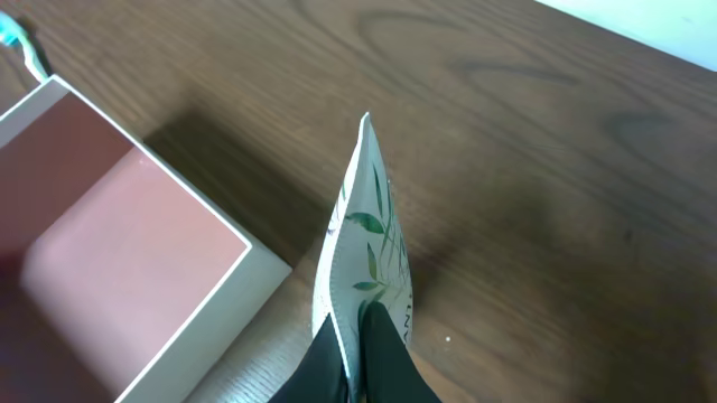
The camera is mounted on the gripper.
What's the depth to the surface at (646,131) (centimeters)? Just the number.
28.9
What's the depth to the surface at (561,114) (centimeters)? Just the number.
29.9
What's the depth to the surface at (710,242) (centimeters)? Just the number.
25.8
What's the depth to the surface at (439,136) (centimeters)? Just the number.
30.2
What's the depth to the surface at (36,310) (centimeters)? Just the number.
27.9
